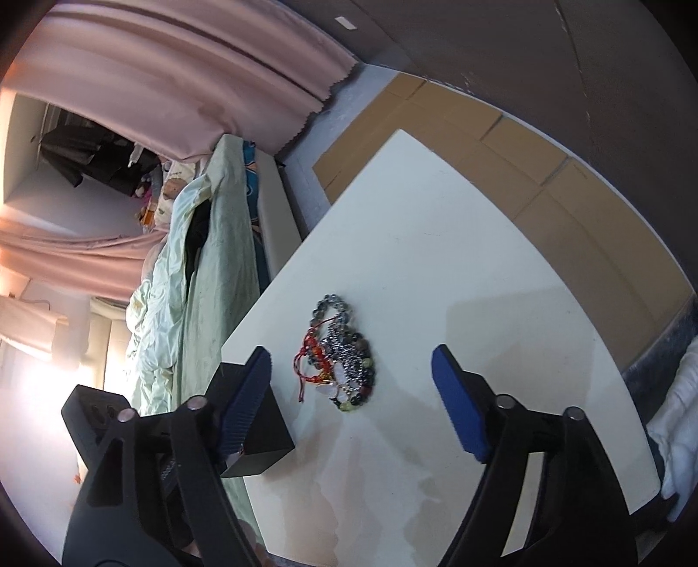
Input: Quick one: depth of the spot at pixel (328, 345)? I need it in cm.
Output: About 22.5 centimeters
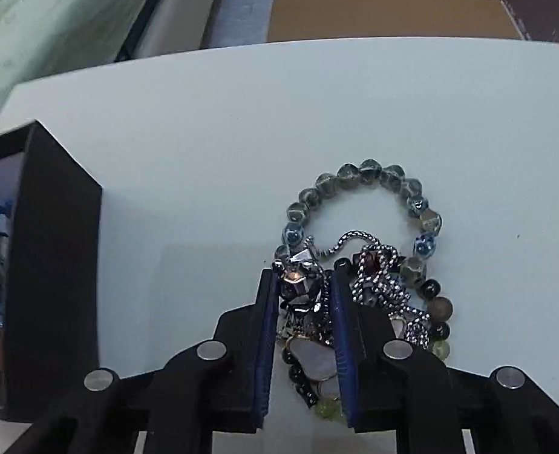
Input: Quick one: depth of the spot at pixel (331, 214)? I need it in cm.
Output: About 15.7 centimeters
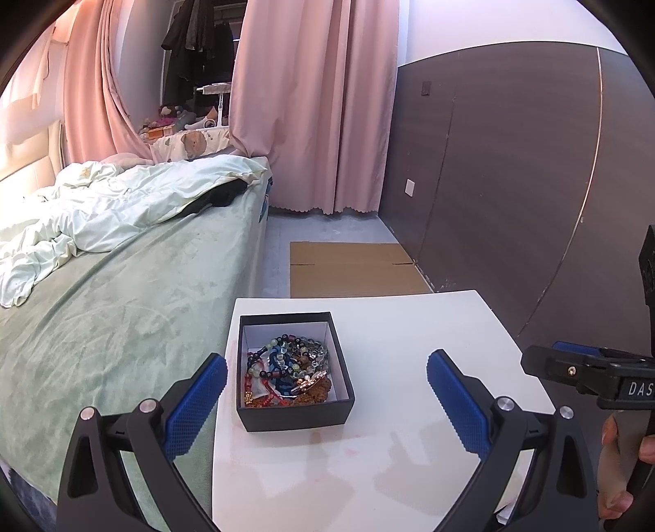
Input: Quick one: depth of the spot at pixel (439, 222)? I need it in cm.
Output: About 112.7 centimeters
